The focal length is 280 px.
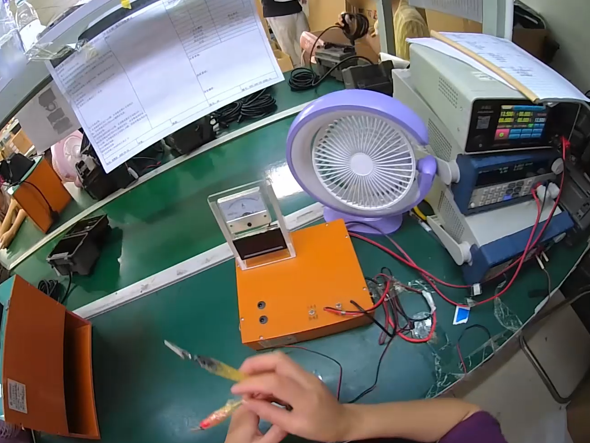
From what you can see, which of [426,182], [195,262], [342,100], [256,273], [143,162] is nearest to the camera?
[342,100]

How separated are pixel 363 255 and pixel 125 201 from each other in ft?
2.534

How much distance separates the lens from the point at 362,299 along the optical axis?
38.6 cm

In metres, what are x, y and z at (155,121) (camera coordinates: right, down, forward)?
(-0.194, -0.137, 0.333)

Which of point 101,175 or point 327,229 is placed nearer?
point 327,229

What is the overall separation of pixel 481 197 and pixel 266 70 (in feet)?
1.194

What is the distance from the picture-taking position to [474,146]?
0.287m

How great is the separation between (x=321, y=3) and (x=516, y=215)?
105.55 inches

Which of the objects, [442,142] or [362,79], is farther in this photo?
[362,79]

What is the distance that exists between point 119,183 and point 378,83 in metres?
0.918

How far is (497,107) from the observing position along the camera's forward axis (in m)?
0.245

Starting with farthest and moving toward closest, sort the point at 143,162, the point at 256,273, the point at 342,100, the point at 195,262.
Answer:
1. the point at 143,162
2. the point at 195,262
3. the point at 256,273
4. the point at 342,100

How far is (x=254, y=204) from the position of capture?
0.392m

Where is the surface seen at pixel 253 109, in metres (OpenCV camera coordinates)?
(-0.142, -0.381, 0.892)

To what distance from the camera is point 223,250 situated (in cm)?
57.7

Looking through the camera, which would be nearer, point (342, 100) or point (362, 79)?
point (342, 100)

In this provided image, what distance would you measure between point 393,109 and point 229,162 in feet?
2.266

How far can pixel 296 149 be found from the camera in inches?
17.03

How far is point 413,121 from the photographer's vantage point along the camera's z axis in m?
0.339

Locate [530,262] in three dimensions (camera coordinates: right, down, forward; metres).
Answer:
(0.490, 0.091, 0.420)

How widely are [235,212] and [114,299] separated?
0.422m

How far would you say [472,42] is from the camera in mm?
337

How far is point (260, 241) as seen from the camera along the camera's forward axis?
43.0cm
